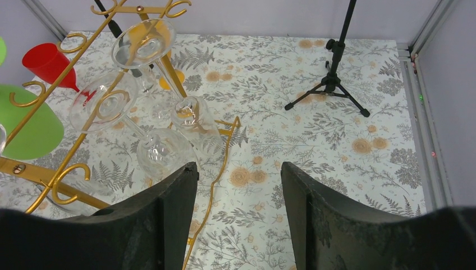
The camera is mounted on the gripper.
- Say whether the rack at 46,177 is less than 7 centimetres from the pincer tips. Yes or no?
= No
